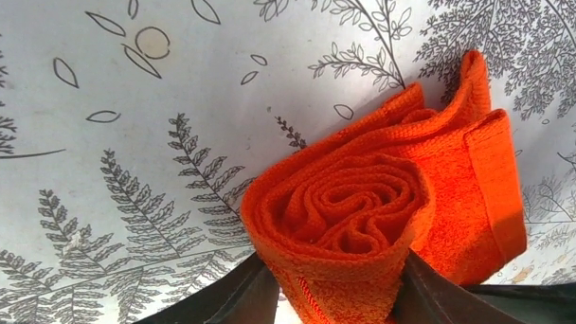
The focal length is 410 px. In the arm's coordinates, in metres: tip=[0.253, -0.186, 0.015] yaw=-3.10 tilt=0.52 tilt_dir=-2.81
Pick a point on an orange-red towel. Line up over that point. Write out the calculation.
Orange-red towel: at (403, 186)
Spot straight below the gripper: (334, 250)
Offset right in the picture ~ 0.018 m
Offset up in the picture ~ 0.032 m
Picture right, in the arm's axes = (cos(yaw), sin(yaw)) = (cos(-3.10), sin(-3.10)) = (-0.999, -0.042)
Picture up, in the arm's axes = (-sin(yaw), cos(yaw)) = (0.042, -0.999)
Move = offset right * picture right + offset up * picture up = 0.018 * (-0.999, -0.042) + 0.032 * (0.042, -0.999) = (-0.017, -0.033) m
New position = tip + move = (0.253, -0.186) + (-0.017, -0.033) = (0.236, -0.219) m
Length of the move = sqrt((-0.017)**2 + (-0.033)**2) = 0.037 m
Lined up before the move (within 0.02 m)? 0.037 >= 0.02, so no
